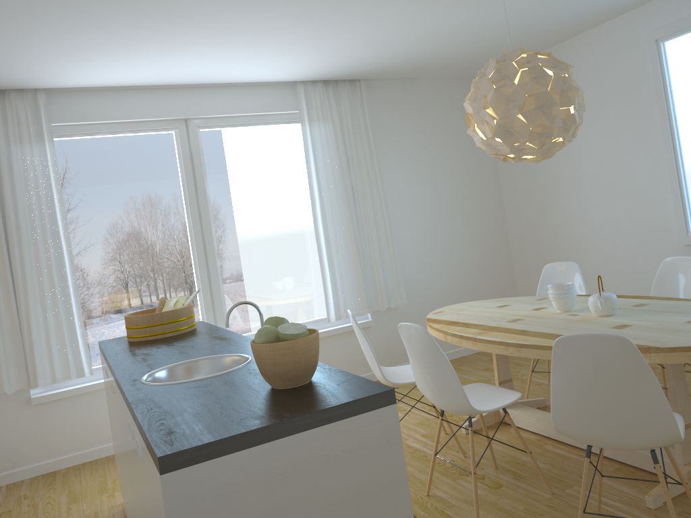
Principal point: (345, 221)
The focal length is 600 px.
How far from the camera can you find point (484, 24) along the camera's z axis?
14.3 ft

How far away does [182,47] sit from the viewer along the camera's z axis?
12.7 feet

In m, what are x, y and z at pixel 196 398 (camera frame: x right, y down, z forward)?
(-0.44, 0.52, 1.76)

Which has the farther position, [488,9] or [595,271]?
[595,271]

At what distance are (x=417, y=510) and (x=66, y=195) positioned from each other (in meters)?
3.31

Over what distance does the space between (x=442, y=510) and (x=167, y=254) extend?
291 cm

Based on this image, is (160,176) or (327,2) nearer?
(327,2)

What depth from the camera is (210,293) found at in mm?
4889

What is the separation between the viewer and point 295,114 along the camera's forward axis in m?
5.27

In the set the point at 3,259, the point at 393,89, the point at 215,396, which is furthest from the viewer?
the point at 393,89

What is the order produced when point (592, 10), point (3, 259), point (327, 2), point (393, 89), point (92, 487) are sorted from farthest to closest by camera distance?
point (393, 89)
point (592, 10)
point (3, 259)
point (92, 487)
point (327, 2)

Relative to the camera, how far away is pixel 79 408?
14.1ft

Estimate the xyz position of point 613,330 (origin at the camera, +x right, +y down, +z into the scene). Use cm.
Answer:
(125, 51, 278)

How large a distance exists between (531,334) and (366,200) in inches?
103

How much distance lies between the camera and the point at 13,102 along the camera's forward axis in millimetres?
4220

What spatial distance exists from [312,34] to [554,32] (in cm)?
211

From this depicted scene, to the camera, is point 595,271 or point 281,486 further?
point 595,271

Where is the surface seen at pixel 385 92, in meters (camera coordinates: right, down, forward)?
(0.38, -1.21, 5.62)

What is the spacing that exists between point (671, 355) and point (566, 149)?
322 cm

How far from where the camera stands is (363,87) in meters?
5.44

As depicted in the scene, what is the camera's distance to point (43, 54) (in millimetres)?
3633

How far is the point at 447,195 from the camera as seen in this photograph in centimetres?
583

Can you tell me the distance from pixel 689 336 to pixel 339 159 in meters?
3.32
